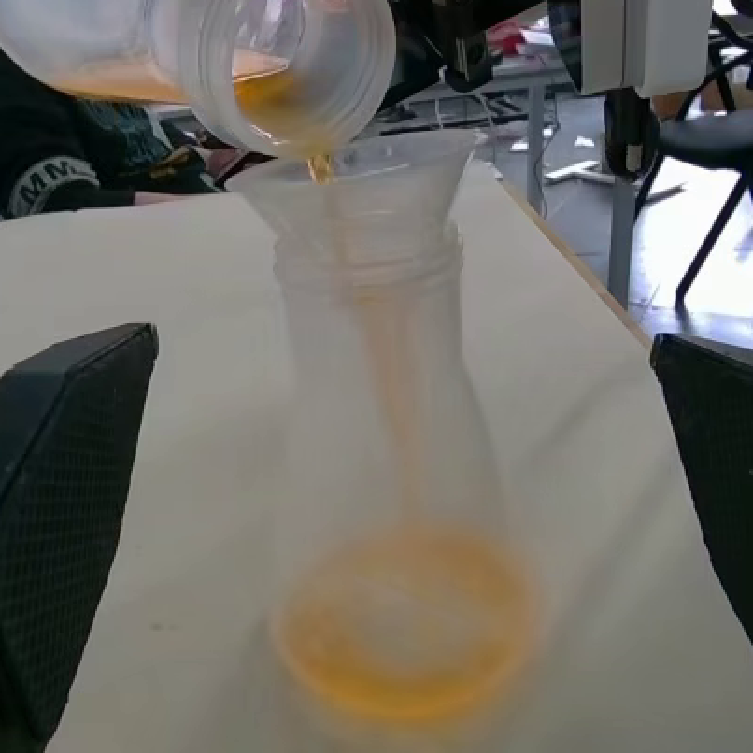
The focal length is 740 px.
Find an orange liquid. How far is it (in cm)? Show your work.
Position in the image: (410, 626)
Edge pixels: (277, 625), (531, 625)
Apparent size = 531 - 277 = 254 px
Real size ≈ 8.2 cm
Depth = focal length · real size / apparent size = 740 · 8.2 / 254 = 23.9 cm
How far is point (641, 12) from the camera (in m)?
0.139
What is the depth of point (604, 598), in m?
0.239
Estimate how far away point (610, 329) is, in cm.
40.7
